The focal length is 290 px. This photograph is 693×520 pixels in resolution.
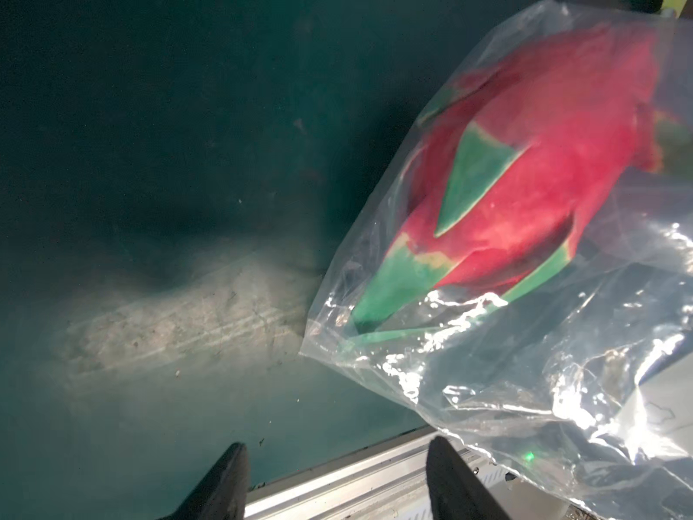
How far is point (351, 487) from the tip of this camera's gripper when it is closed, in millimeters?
198

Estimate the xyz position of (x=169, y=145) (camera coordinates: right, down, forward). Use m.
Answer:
(-0.075, -0.045, 0.123)

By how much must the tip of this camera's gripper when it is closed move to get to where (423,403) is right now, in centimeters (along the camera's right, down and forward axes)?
(4.2, 1.2, 5.3)

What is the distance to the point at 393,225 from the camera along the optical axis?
12.8 centimetres

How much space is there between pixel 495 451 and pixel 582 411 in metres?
0.05

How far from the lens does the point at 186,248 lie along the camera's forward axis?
0.445 feet

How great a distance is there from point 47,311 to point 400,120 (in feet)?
0.63

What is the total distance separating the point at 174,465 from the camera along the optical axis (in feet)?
0.52

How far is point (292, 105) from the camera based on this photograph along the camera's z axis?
0.473 ft

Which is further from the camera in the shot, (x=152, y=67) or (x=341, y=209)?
(x=341, y=209)

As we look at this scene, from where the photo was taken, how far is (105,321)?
0.13 metres

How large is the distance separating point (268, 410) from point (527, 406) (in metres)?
0.15

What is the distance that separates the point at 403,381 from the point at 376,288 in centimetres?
4.9

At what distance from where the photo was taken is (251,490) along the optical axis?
0.19 meters

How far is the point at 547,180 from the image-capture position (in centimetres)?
10.4

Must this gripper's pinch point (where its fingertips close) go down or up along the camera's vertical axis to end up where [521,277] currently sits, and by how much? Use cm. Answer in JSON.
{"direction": "up", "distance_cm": 4.9}

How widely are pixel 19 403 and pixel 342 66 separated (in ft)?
0.68

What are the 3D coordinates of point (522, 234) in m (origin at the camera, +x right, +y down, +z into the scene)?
(0.063, -0.008, 0.108)

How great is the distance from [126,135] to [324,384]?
0.559ft

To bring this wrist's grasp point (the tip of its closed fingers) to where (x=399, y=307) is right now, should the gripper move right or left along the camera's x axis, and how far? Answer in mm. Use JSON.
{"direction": "right", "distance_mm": 26}

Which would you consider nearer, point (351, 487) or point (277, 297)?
point (277, 297)

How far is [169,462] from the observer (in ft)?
0.52

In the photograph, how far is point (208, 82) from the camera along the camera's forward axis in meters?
0.12

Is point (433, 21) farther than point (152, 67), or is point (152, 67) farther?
point (433, 21)

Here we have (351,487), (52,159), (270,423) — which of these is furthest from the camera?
(351,487)

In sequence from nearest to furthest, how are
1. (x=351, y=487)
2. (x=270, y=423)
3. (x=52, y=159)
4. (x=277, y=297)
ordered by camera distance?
1. (x=52, y=159)
2. (x=277, y=297)
3. (x=270, y=423)
4. (x=351, y=487)

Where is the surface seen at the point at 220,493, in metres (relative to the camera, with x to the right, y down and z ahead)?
(-0.031, 0.053, 0.067)
